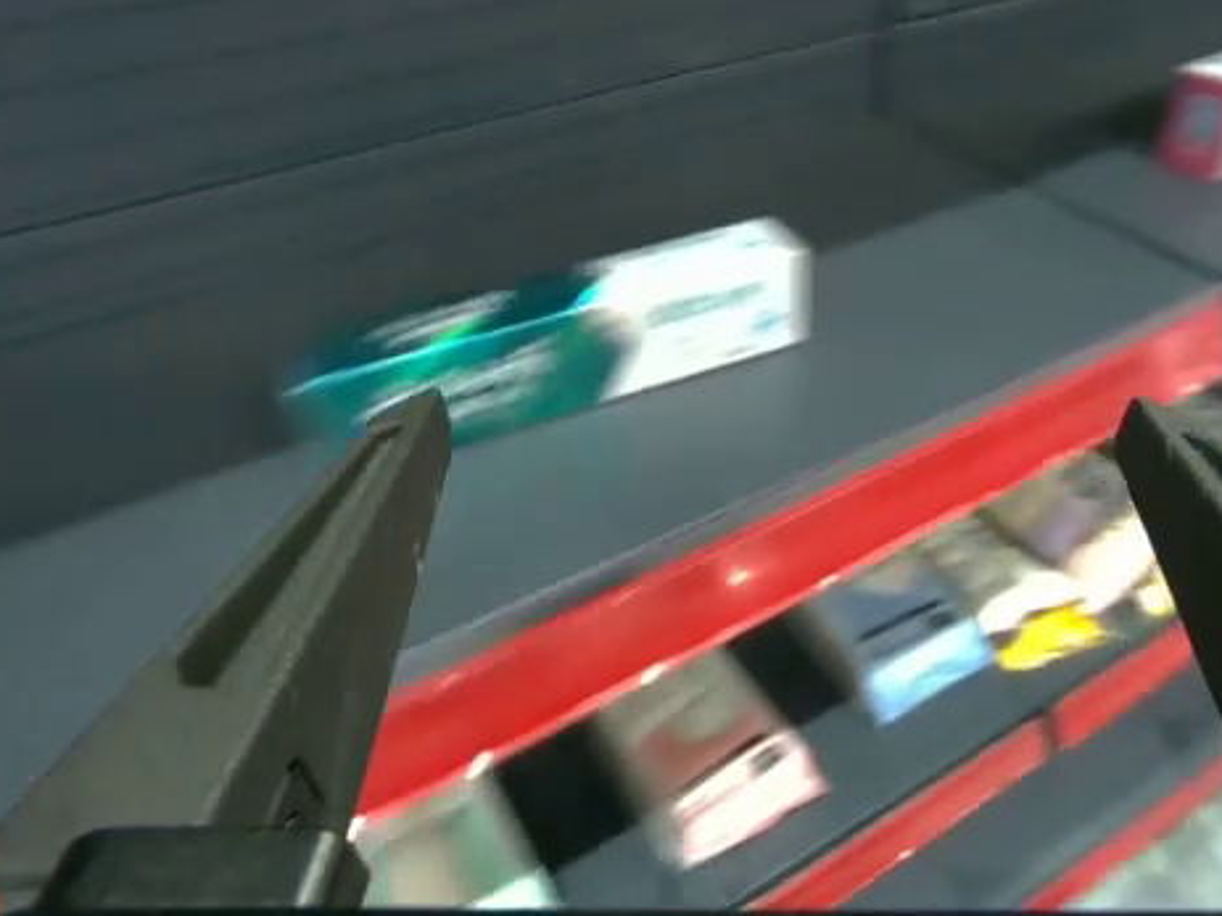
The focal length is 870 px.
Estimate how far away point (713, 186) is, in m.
0.571
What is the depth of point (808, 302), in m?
0.457
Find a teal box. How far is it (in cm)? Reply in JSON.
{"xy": [676, 307], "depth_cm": 38.6}
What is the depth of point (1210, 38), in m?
0.747
